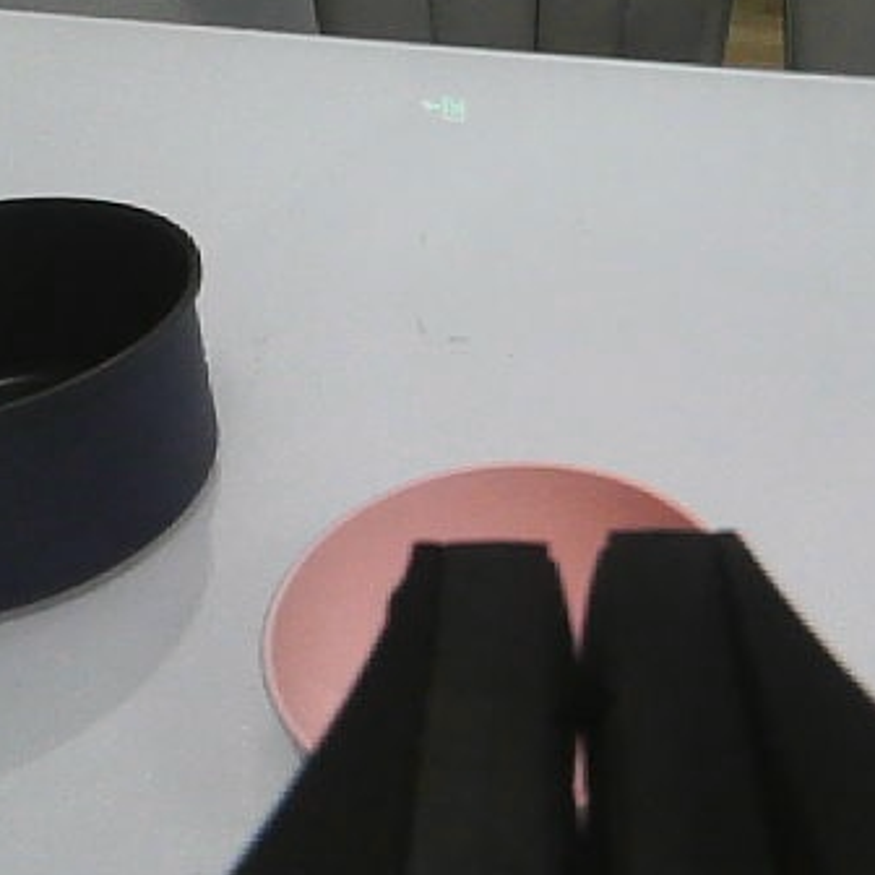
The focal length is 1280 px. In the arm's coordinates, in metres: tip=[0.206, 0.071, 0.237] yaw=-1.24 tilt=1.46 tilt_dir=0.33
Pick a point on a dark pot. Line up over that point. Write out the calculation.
Dark pot: pixel (61, 404)
Where the gripper would land: (580, 634)
Error right in the image ≈ -0.170 m
Error up in the image ≈ 0.259 m
Image right, in the arm's axes = (cos(yaw), sin(yaw)) = (cos(-1.24), sin(-1.24)) = (0.325, -0.946)
Image up, in the arm's axes = (-sin(yaw), cos(yaw)) = (0.946, 0.325)
Move = error right · image right + error up · image up = -0.170 · (0.325, -0.946) + 0.259 · (0.946, 0.325) = (0.190, 0.245) m
Goal = tip + move = (0.206, 0.071) + (0.190, 0.245) = (0.396, 0.316) m
Length of the move = √(0.190² + 0.245²) = 0.310 m
Already lined up (within 0.02 m)? 0.310 ≥ 0.02, so no
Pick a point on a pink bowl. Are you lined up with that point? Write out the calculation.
Pink bowl: pixel (326, 618)
Where the gripper would land: (580, 634)
Error right in the image ≈ -0.082 m
Error up in the image ≈ 0.198 m
Image right, in the arm's axes = (cos(yaw), sin(yaw)) = (cos(-1.24), sin(-1.24)) = (0.325, -0.946)
Image up, in the arm's axes = (-sin(yaw), cos(yaw)) = (0.946, 0.325)
Move = error right · image right + error up · image up = -0.082 · (0.325, -0.946) + 0.198 · (0.946, 0.325) = (0.161, 0.142) m
Goal = tip + move = (0.206, 0.071) + (0.161, 0.142) = (0.367, 0.213) m
Length of the move = √(0.161² + 0.142²) = 0.215 m
Lined up (within 0.02 m)? 0.215 ≥ 0.02, so no
